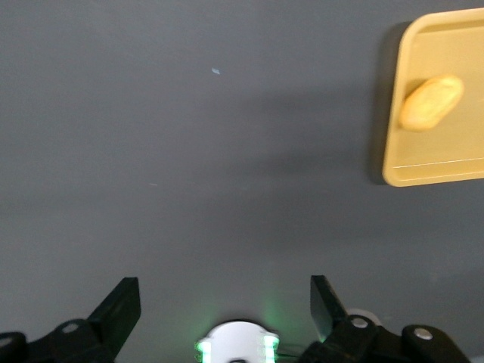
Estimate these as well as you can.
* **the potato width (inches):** 2.2
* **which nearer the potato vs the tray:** potato
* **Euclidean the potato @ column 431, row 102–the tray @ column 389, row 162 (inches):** 4.4
